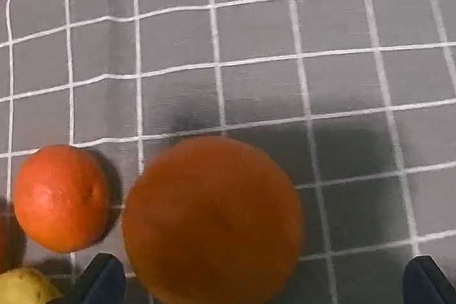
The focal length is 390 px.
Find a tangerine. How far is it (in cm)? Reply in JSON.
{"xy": [212, 217], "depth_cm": 11.9}
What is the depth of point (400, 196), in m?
0.173
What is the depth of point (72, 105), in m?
0.184
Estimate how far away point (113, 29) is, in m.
0.187
